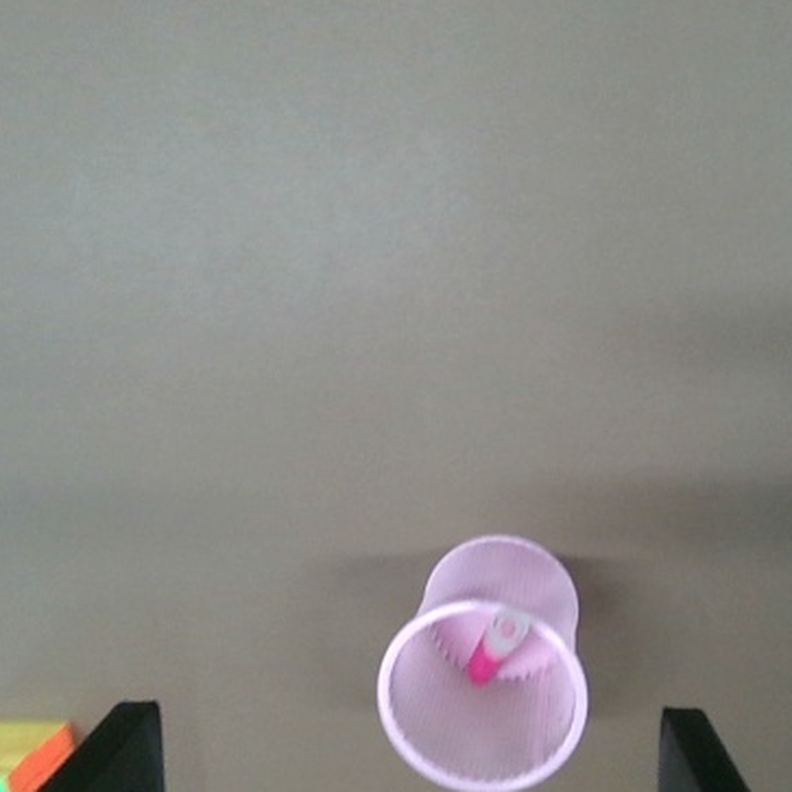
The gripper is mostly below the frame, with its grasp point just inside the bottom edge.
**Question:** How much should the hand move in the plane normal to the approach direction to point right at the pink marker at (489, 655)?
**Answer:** 2.3 centimetres right, 7.7 centimetres down

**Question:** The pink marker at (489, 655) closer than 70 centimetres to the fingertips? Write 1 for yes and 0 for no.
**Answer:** 1

